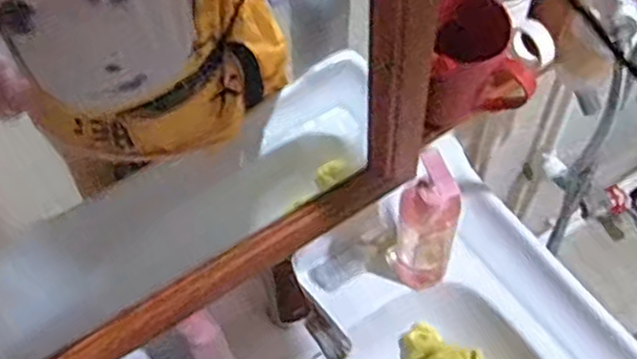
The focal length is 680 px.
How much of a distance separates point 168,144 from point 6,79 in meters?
0.361

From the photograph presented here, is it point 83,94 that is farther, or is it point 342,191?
point 83,94

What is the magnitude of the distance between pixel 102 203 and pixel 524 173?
732 mm

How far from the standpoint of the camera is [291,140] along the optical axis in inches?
40.32

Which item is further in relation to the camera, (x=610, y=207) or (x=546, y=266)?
(x=610, y=207)

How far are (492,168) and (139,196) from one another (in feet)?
2.092

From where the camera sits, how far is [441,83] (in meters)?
0.538

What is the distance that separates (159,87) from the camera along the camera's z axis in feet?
2.770

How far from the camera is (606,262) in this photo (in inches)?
67.21

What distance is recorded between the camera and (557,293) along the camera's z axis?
826mm

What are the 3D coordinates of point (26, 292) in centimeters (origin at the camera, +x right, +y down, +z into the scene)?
(-37.8, 14.6, 86.1)

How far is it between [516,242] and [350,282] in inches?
8.51

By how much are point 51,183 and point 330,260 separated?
0.422 meters

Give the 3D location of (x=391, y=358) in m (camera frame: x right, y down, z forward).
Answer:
(0.101, 0.248, 0.938)

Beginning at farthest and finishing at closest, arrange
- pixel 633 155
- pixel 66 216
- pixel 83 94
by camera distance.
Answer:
pixel 633 155
pixel 66 216
pixel 83 94

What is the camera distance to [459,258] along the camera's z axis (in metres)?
0.898

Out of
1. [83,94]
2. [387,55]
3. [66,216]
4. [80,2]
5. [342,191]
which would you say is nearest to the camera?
[387,55]

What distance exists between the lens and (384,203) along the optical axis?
34.75 inches

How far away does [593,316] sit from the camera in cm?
80.0

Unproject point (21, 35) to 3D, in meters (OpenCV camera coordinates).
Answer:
(-0.326, -0.157, 0.736)

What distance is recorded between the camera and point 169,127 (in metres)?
0.943

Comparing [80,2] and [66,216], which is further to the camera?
[66,216]

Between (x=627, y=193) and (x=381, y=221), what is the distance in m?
1.006
